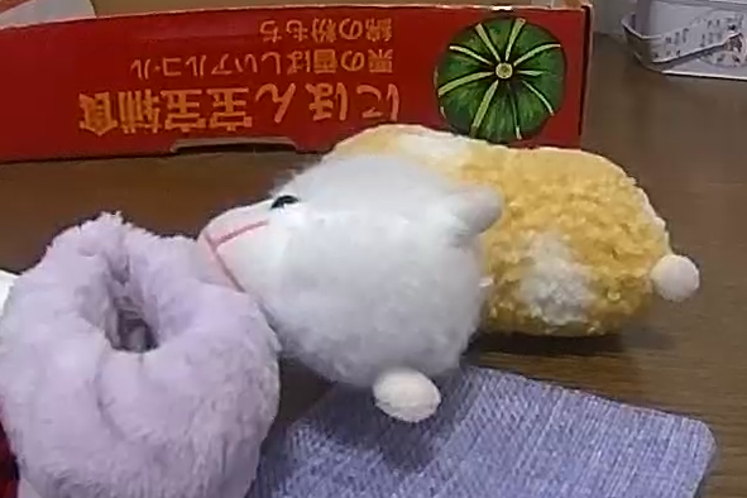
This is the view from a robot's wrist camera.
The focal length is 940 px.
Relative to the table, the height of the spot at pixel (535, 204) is 4.8 centimetres.
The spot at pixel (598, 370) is 0.0 centimetres above the table.
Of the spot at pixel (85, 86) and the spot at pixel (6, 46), the spot at pixel (85, 86) is lower.
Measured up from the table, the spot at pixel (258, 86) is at 3.5 centimetres.
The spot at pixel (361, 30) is 6.0 centimetres above the table.
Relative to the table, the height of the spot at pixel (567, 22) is 6.5 centimetres.
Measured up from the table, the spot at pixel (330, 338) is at 4.5 centimetres.
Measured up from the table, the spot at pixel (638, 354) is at 0.0 centimetres.
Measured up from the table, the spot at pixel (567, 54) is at 5.0 centimetres.
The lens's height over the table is 14.1 centimetres.
